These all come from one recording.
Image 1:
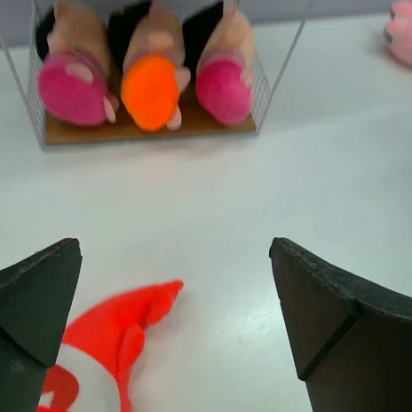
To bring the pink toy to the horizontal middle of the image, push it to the right.
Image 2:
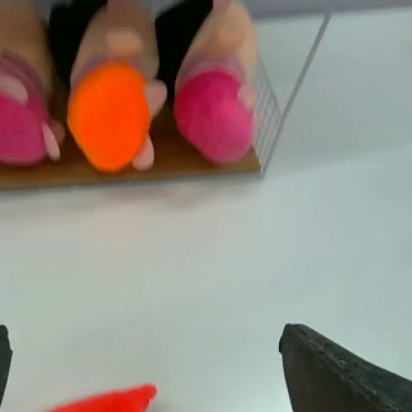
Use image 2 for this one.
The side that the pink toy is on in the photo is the left.
